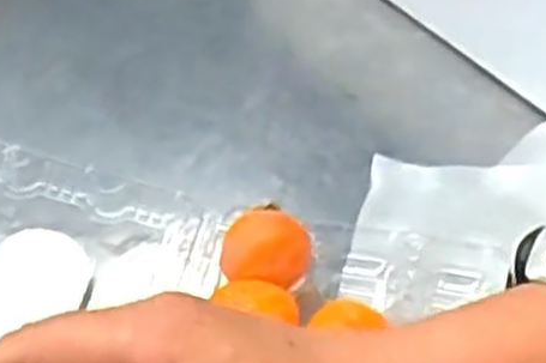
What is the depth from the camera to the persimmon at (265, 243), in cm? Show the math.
Edge pixels: (221, 249), (312, 249)
Real size across the line of sight ≈ 5.5 cm
Apparent size = 312 - 221 = 91 px
Focal length ≈ 950 px
Distance from the camera = focal length · real size / apparent size = 950 · 5.5 / 91 = 57.4 cm
